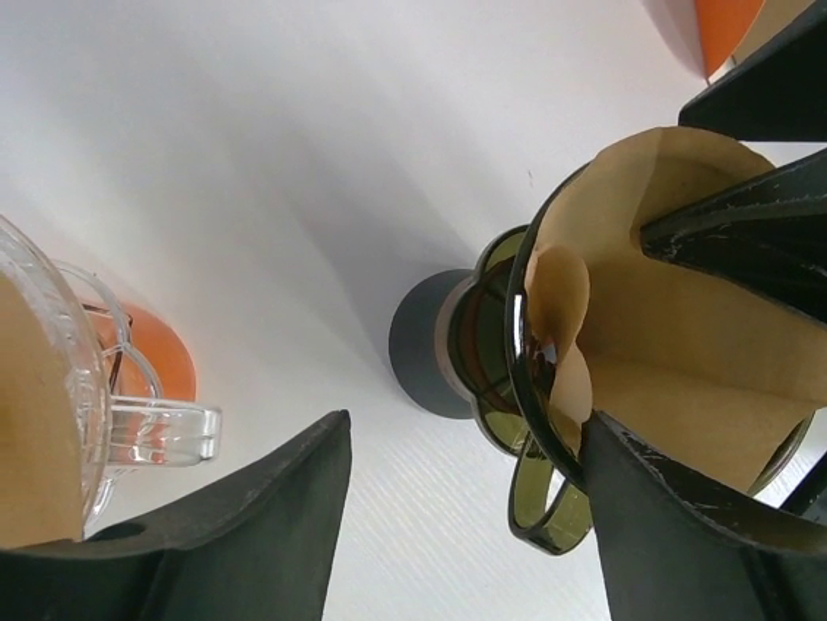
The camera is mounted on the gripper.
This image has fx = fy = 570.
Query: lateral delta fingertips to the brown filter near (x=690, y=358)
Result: right: 75 millimetres
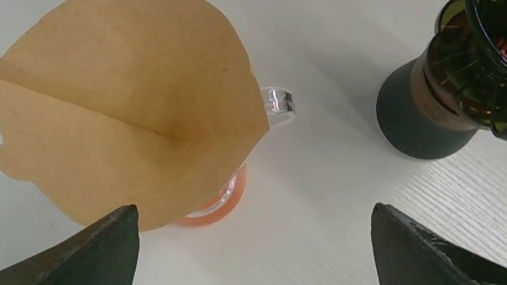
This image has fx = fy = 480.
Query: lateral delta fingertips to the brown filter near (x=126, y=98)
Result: left: 65 millimetres
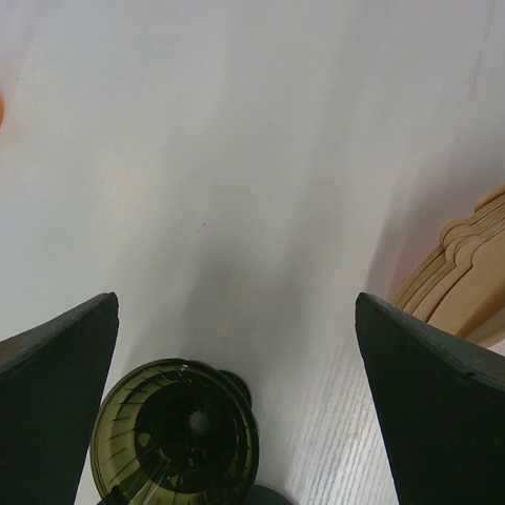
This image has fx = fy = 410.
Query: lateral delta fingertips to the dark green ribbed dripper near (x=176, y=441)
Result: left: 46 millimetres
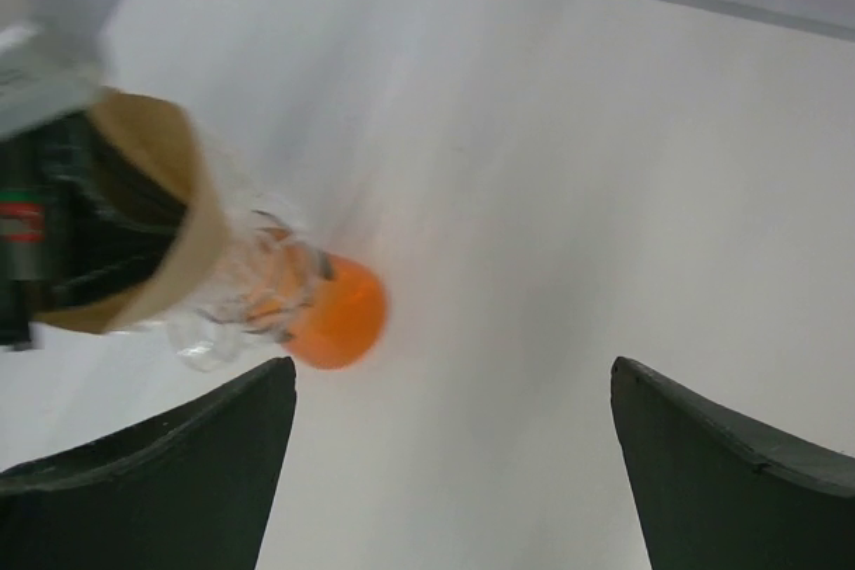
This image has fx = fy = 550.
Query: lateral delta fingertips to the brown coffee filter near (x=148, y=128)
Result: left: 130 millimetres
